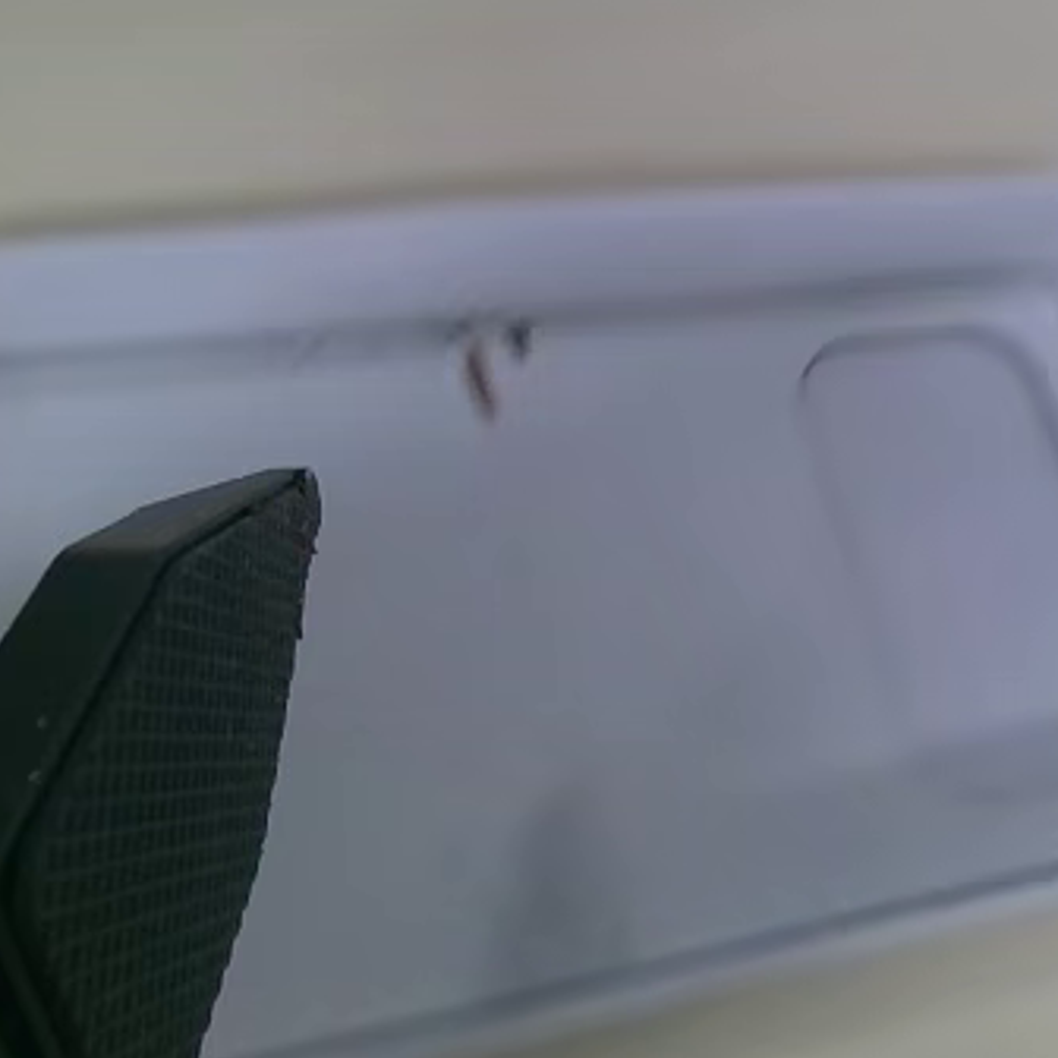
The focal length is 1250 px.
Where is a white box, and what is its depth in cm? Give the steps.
Position in the image: (747, 640)
Edge pixels: (441, 208), (516, 1039)
Apparent size = √((516 − 441)² + (1039 − 208)²) = 834 px
Physical size ≈ 10.3 cm
Distance = focal length × physical size ÷ apparent size = 1250 × 10.3 ÷ 834 = 15.4 cm
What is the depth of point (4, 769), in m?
0.06
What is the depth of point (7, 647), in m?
0.07
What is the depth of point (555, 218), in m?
0.17
